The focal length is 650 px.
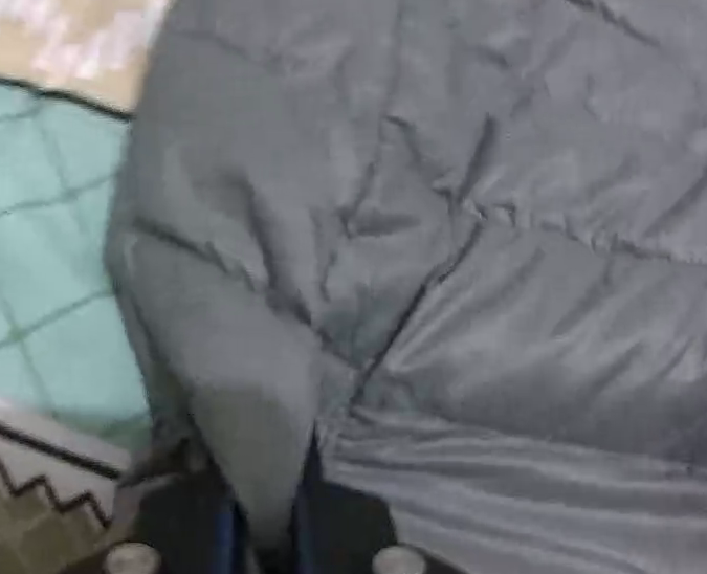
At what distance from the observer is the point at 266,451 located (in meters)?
0.096

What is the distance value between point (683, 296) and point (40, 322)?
0.150 m

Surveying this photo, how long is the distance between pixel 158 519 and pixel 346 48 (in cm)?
11.1

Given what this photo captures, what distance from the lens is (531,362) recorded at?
132mm

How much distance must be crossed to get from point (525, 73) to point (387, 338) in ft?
0.294

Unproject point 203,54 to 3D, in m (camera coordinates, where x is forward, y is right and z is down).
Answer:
(0.137, -0.033, -0.053)

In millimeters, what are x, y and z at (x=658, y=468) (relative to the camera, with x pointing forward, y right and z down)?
(144, 77, 44)

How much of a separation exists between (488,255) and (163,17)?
0.100m

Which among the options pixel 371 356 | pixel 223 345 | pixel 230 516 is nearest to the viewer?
pixel 230 516

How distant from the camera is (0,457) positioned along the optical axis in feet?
0.345

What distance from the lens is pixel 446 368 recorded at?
0.128 metres

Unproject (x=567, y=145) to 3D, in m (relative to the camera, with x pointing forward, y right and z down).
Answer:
(0.163, 0.058, -0.037)

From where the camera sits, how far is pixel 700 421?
0.144 metres

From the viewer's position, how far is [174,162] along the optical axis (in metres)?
0.123

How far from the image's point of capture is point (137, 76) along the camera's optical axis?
0.147 meters

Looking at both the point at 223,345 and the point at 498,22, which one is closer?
the point at 223,345

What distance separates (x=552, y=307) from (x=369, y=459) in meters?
0.051

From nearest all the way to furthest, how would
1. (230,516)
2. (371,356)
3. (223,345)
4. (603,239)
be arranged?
(230,516) < (223,345) < (371,356) < (603,239)

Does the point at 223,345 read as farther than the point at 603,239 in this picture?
No

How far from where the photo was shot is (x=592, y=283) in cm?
14.5

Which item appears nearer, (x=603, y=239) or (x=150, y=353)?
(x=150, y=353)

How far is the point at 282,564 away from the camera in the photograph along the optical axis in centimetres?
9.1

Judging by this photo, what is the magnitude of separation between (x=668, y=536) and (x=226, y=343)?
117 mm
